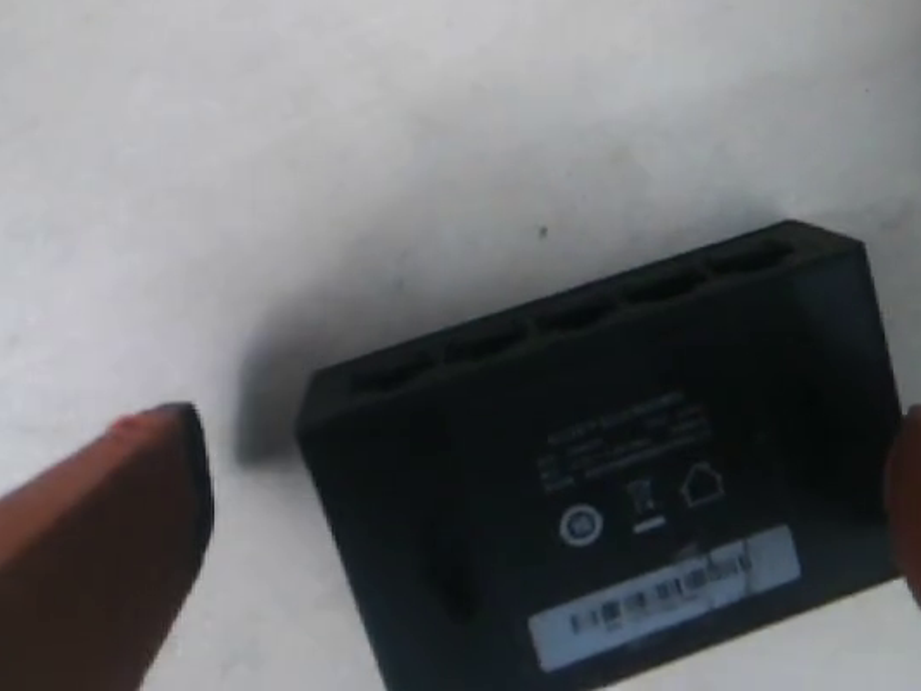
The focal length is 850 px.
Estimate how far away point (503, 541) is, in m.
0.118
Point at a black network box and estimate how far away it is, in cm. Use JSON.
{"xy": [584, 484], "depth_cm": 11.8}
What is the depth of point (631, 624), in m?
0.122
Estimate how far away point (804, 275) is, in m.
0.119
